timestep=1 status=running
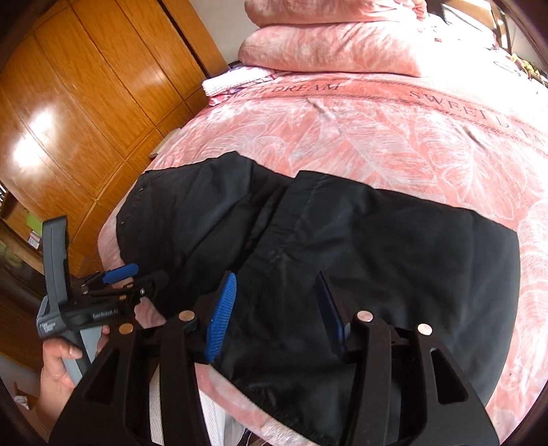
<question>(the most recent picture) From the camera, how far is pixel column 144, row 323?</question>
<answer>Pixel column 144, row 323 sits about 24.3 cm away.</answer>
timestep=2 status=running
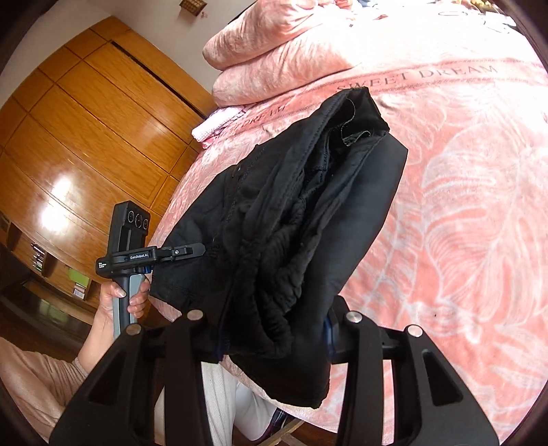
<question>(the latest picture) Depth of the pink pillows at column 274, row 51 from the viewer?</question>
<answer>Around 51.8 cm.</answer>
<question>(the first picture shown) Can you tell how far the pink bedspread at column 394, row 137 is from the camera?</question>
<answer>26.0 cm from the camera.</answer>
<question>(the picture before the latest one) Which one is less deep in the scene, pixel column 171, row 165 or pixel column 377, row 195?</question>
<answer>Should be pixel column 377, row 195.</answer>
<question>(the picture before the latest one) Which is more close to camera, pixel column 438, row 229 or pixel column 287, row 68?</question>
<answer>Pixel column 438, row 229, it seems.</answer>
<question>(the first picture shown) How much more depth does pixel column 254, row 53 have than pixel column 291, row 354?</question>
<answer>Depth difference is 41.4 cm.</answer>
